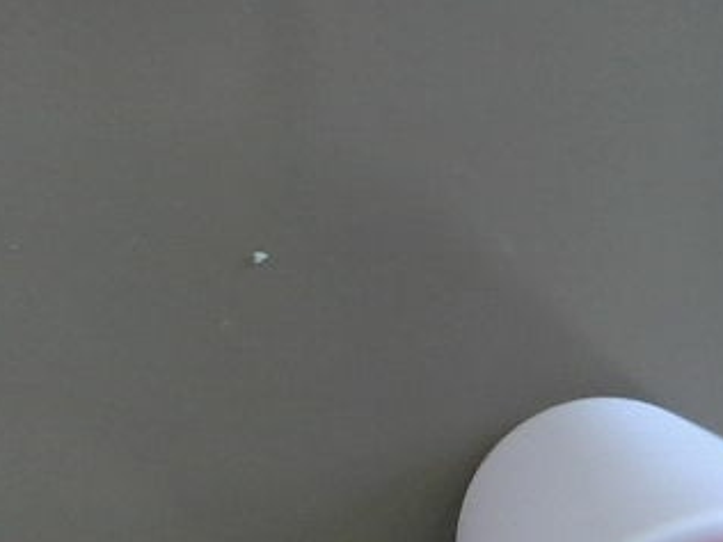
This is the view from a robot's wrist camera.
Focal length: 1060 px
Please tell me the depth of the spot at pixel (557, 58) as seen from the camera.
206 millimetres
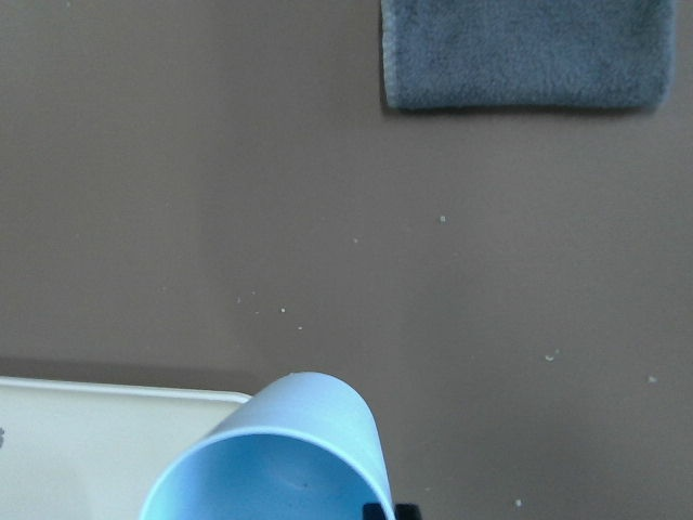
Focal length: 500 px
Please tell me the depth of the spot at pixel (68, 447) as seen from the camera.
300 millimetres
